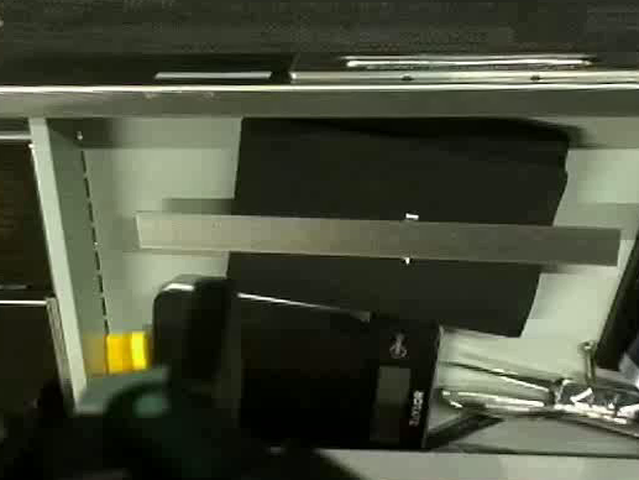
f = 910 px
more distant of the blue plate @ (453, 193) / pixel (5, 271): no blue plate visible
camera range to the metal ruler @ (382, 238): 577 millimeters
